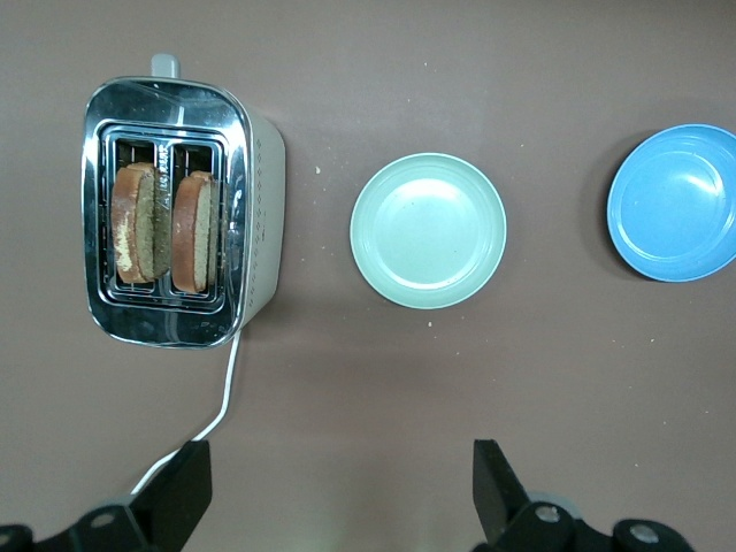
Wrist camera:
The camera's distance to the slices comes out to 37cm.
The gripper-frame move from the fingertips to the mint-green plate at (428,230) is 8cm right, 9cm up and 43cm forward.
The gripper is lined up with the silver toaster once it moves 10cm left and 11cm up.
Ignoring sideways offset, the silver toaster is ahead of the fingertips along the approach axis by 29cm.
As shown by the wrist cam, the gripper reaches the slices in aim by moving up.
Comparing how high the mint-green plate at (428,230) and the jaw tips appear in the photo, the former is higher.
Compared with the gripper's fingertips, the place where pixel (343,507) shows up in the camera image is lower.
